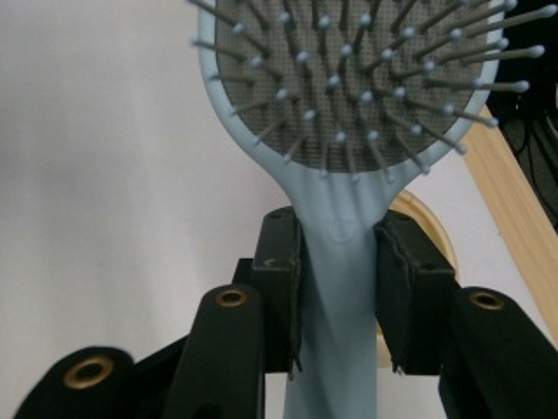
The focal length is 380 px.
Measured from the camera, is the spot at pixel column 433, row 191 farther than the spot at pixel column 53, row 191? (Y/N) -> Y
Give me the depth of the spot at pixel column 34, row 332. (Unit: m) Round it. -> That's 0.23 m.
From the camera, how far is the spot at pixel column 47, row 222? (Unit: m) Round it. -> It's 0.26 m away.
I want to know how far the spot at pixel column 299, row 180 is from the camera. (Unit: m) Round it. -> Somewhere near 0.09 m.
